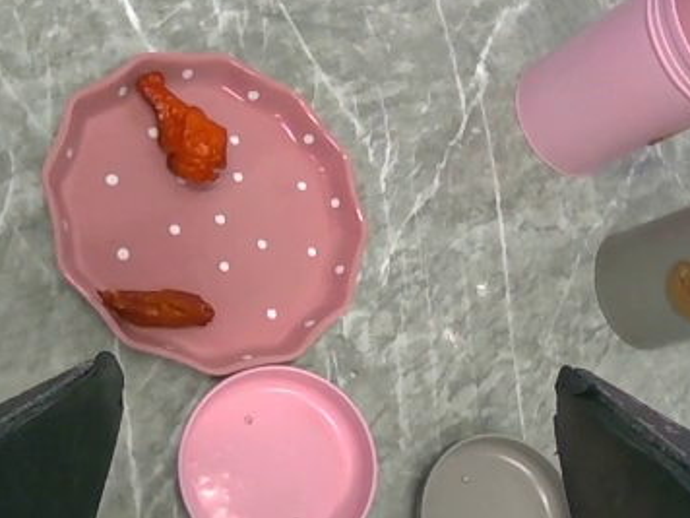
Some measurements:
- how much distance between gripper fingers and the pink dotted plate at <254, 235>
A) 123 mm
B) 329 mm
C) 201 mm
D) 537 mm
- B
